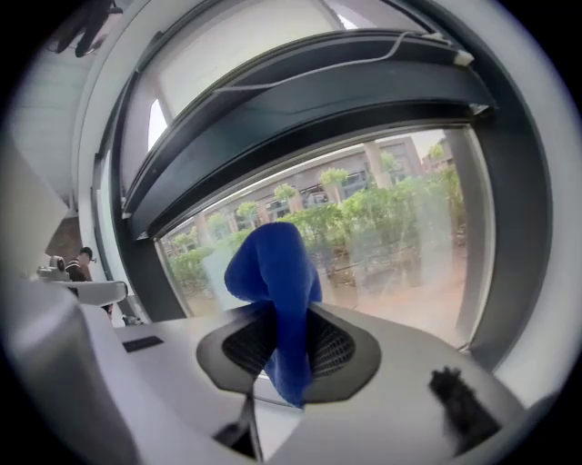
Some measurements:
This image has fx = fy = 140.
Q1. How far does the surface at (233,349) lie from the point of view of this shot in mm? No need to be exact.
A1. 54 mm

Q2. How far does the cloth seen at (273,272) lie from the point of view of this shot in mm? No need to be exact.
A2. 94 mm

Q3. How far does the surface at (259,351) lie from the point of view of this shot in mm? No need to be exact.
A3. 71 mm

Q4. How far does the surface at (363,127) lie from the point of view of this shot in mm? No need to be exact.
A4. 132 mm

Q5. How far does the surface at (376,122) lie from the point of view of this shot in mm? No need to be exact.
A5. 122 mm

